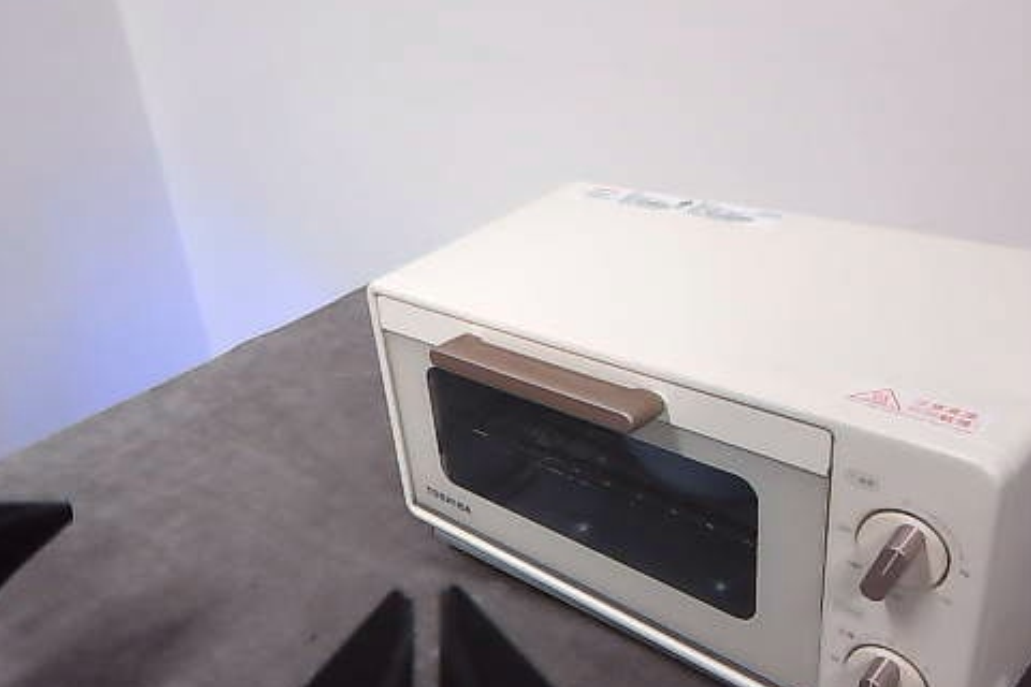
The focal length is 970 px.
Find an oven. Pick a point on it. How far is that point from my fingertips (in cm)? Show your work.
Where the fingertips would meet: at (428, 618), depth ≈ 12.3 cm
Oven: at (724, 451), depth ≈ 44.7 cm
Ahead = object depth − fingertip depth = 44.7 − 12.3 = 32.4 cm
Right of the fingertips ≈ 13.9 cm
Down from the fingertips ≈ 0.1 cm
Distance = √(ahead² + right² + down²) = √(32.4² + 13.9² + 0.1²) = 35.3 cm
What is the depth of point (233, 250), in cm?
140.0
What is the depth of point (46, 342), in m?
1.48
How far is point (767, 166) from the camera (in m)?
0.79
